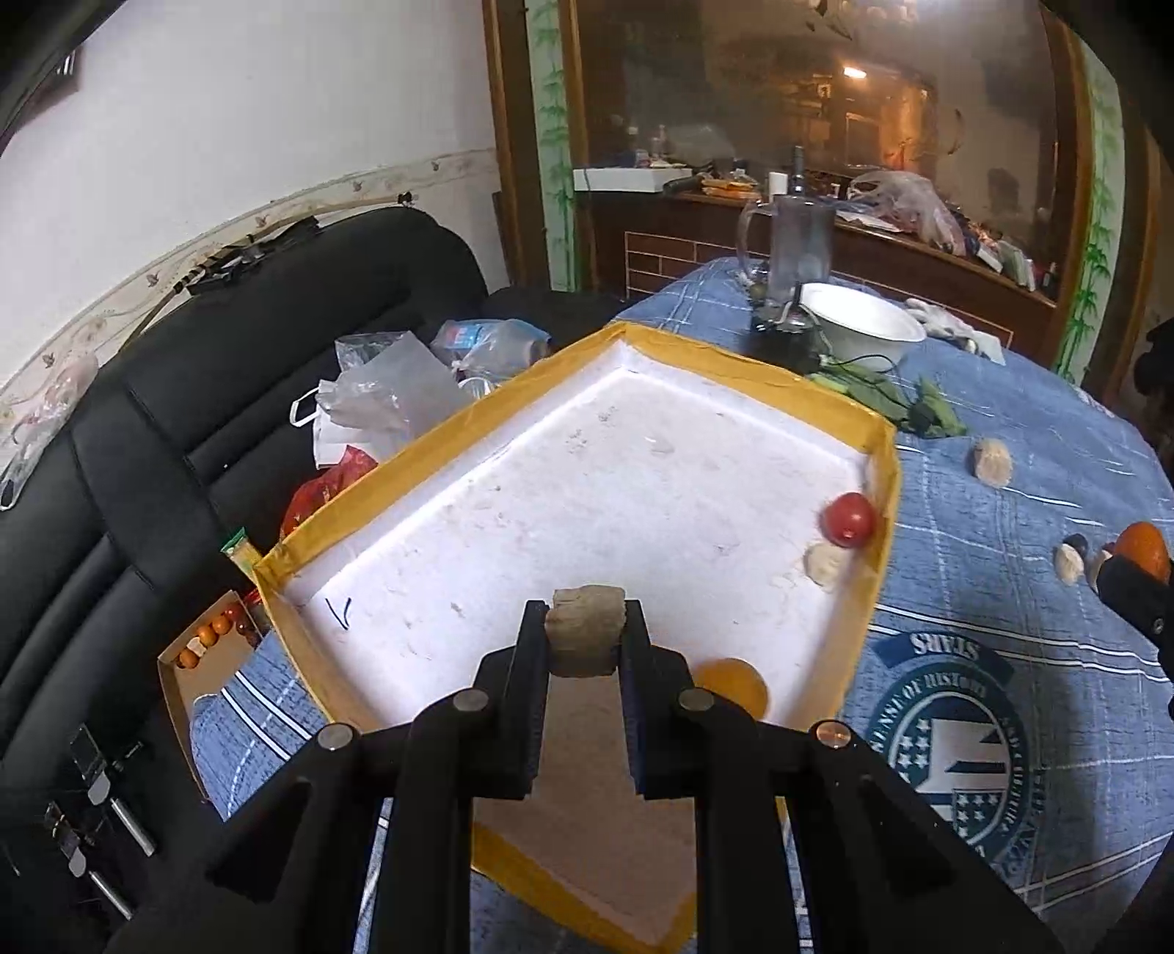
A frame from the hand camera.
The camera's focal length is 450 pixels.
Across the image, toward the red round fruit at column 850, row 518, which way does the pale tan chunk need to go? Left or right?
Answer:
right
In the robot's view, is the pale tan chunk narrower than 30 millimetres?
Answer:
Yes
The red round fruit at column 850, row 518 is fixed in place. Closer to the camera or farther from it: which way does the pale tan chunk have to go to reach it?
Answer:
farther
